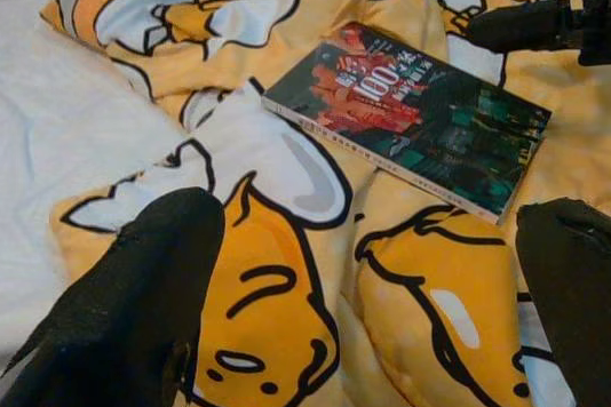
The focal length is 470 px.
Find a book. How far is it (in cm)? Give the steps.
Location: (406, 114)
Endpoints: (299, 62), (527, 169)
Size in pixels = sqrt((527 - 299)**2 + (169 - 62)**2) = 252 px
Actual size ~ 19.9 cm
Depth = focal length * actual size / size in pixels = 470 * 19.9 / 252 = 37.1 cm
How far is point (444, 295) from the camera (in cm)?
27.1
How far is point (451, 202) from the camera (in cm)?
31.9
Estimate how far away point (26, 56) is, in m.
0.57
